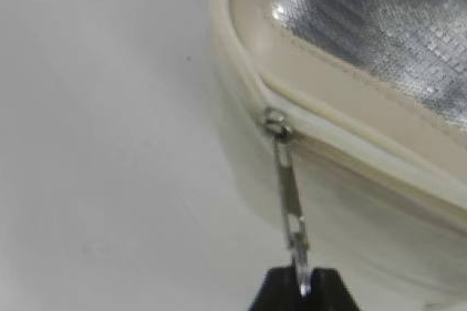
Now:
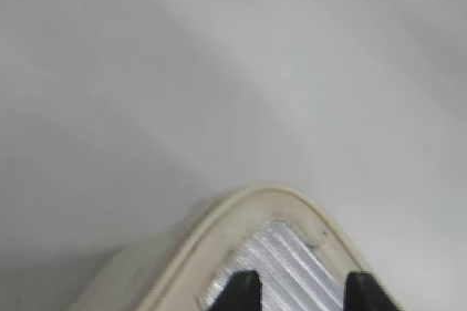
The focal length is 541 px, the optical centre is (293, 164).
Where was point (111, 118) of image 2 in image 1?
out of view
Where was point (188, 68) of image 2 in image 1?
out of view
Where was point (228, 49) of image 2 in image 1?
out of view
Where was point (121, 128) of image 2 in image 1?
out of view
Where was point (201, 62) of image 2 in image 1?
out of view
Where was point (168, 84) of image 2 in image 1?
out of view
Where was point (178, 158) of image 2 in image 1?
out of view
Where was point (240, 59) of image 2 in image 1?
out of view
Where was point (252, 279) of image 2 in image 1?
on the gripper
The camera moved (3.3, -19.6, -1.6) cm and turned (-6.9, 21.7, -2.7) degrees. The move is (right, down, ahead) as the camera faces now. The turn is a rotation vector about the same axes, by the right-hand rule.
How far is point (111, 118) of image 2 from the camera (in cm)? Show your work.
Match in image 1: out of view, so can't triangulate
Depth by eye ~ 25.2 cm
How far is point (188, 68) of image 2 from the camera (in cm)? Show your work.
Match in image 1: out of view, so can't triangulate
Depth by eye ~ 26.8 cm
